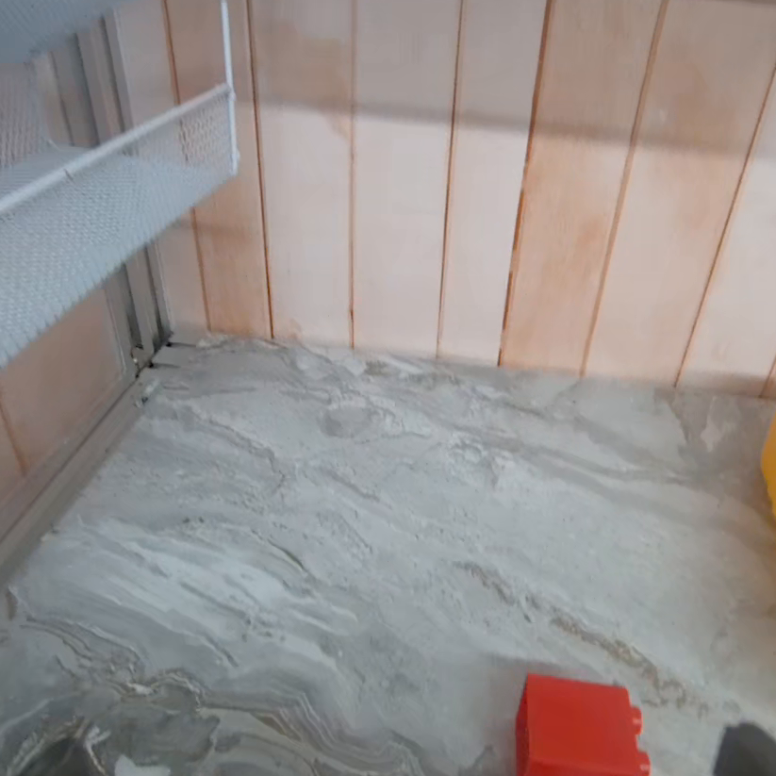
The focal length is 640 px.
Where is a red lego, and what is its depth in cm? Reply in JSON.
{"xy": [583, 767], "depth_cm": 22.0}
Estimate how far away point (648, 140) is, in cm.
40.3
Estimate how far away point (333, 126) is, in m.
0.419
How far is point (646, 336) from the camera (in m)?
0.473
